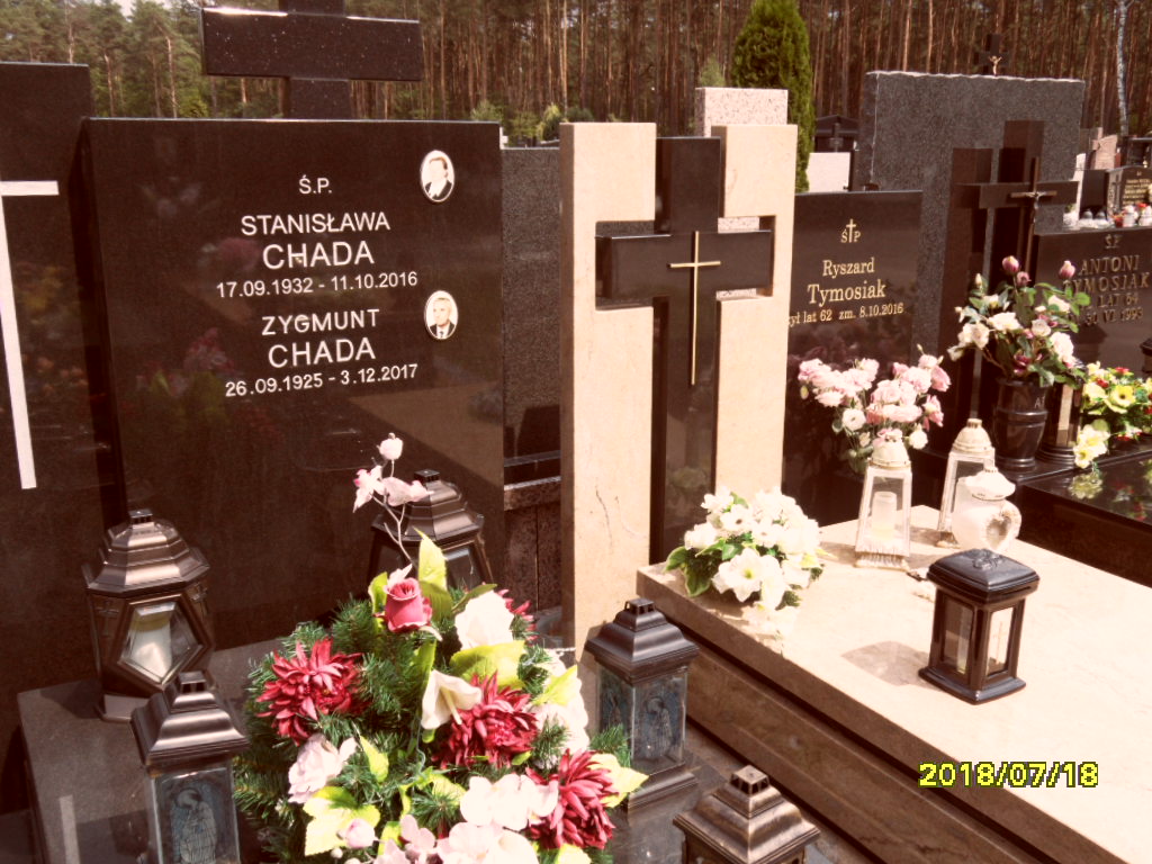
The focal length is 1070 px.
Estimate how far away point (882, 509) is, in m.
2.692
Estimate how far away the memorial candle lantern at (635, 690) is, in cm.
178.9
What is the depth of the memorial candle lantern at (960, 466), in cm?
281.5
